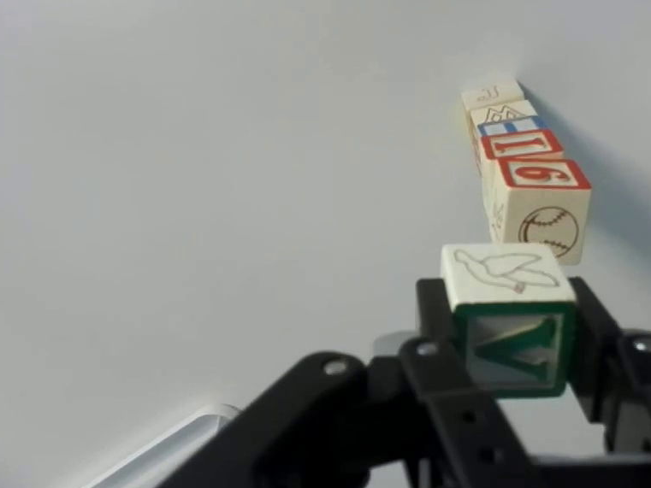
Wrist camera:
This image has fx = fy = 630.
Seen from the camera, of the small wooden square block located at (x=507, y=273) and the spot at pixel (x=270, y=212) the further one is the spot at pixel (x=270, y=212).
The spot at pixel (x=114, y=323) appears at a camera distance of 45.1 centimetres.
Measured point to point, the small wooden square block located at (x=507, y=273) and the spot at pixel (x=192, y=364) are 34.6 centimetres apart.
In this image, the depth of the spot at pixel (x=93, y=344) is roughly 46.3 centimetres.
In this photo, of the spot at pixel (x=192, y=364) and the spot at pixel (x=404, y=190), the one closer to the camera is the spot at pixel (x=404, y=190).
Measured from the camera, the spot at pixel (x=353, y=254) is 40.5 centimetres away.
